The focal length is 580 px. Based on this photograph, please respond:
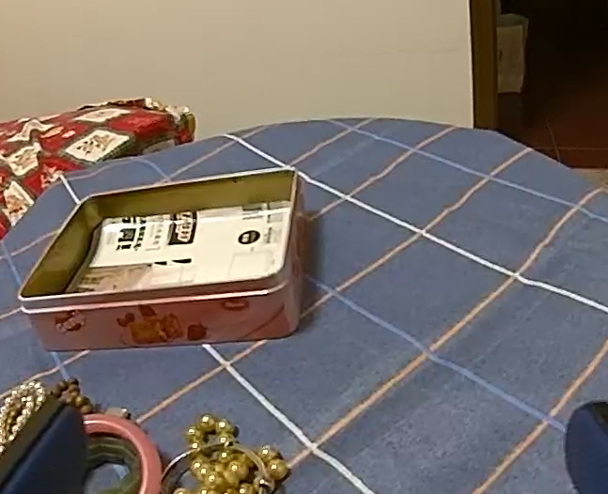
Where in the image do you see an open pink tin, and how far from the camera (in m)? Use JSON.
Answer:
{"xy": [169, 259], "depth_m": 0.468}

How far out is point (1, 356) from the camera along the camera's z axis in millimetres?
390

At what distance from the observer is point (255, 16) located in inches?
61.50

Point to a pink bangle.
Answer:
(131, 480)

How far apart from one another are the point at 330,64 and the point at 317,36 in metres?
0.092

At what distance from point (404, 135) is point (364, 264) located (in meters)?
0.202

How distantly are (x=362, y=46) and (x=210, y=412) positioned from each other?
1.414 m

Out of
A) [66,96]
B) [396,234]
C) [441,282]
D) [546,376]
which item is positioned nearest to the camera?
[546,376]

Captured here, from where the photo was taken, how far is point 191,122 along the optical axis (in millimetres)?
920

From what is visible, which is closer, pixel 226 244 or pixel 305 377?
pixel 305 377

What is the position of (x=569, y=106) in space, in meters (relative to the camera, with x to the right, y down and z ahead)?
(1.061, -0.562, 2.083)

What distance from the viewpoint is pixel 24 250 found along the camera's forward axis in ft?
1.664

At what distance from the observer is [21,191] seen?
0.626 metres

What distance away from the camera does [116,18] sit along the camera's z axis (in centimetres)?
164.3

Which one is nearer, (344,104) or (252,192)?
(252,192)

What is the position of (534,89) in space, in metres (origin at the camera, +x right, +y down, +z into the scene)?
(0.973, -0.668, 2.241)

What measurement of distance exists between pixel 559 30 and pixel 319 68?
1.796 m

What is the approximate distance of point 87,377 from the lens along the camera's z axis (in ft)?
1.207

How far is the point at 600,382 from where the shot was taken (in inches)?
10.98
